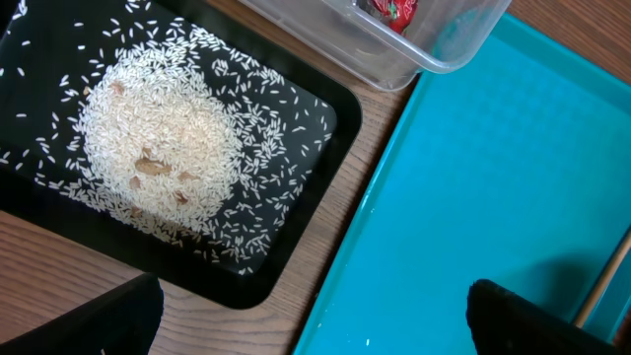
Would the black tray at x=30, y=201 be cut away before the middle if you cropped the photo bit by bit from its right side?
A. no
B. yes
A
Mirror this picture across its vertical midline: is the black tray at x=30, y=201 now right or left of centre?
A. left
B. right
B
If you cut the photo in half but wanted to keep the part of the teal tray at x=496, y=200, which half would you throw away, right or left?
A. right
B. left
B
